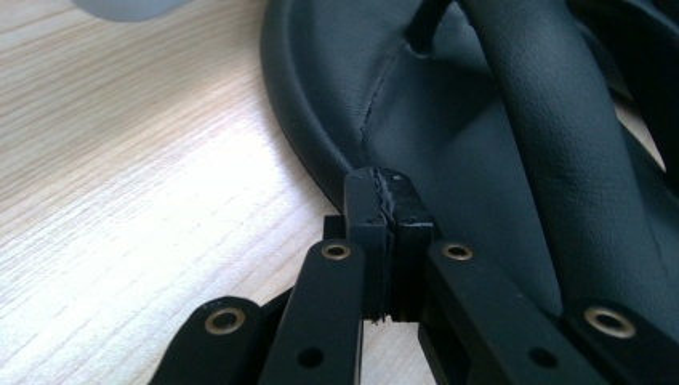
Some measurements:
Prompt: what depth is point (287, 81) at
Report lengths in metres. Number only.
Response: 0.120

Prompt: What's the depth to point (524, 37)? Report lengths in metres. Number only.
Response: 0.093

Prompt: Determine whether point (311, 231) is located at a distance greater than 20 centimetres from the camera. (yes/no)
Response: no

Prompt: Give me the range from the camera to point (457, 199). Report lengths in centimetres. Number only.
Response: 11.7

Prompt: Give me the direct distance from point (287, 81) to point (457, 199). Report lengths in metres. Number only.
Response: 0.071

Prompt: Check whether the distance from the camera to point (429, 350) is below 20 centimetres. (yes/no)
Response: yes

